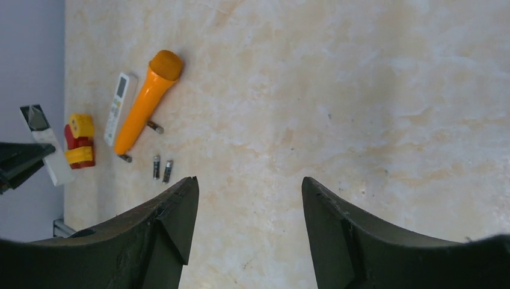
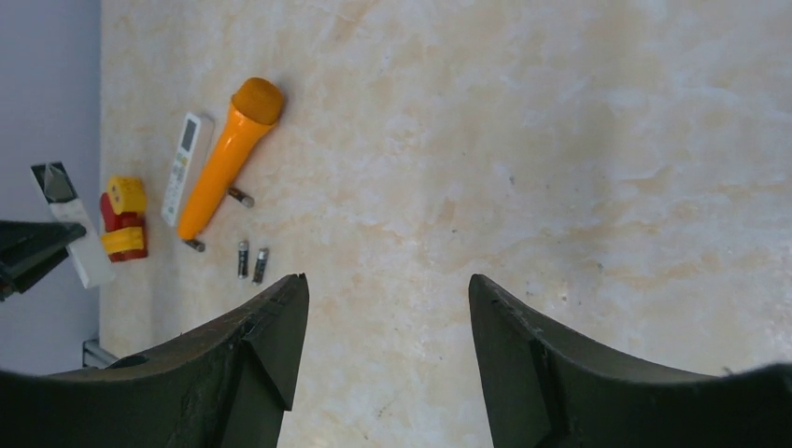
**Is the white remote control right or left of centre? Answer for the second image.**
left

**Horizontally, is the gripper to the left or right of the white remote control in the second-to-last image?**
right

